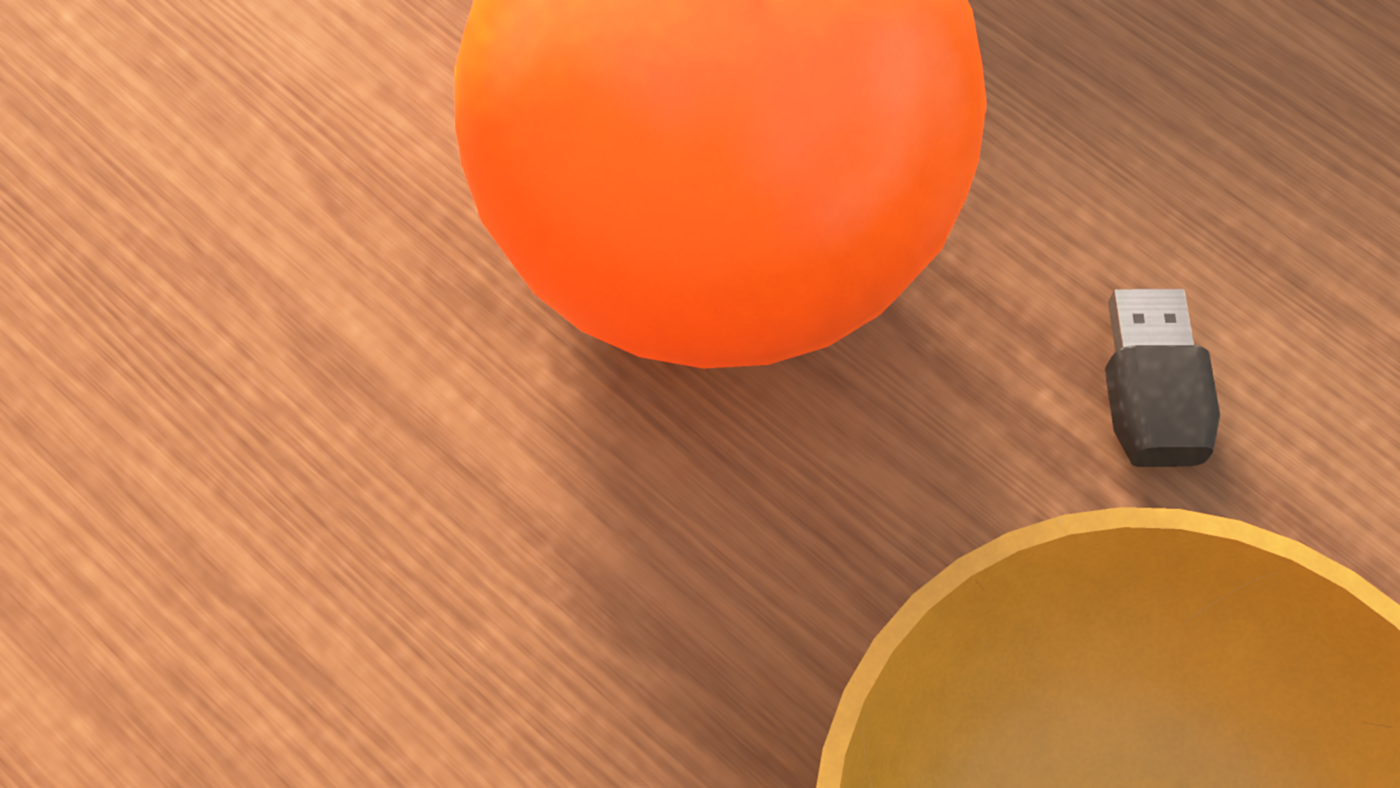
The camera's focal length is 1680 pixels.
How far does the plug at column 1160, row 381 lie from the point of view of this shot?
269mm
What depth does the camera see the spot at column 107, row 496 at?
266mm
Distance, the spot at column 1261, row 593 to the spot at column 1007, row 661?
38mm
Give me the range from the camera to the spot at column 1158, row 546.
239mm
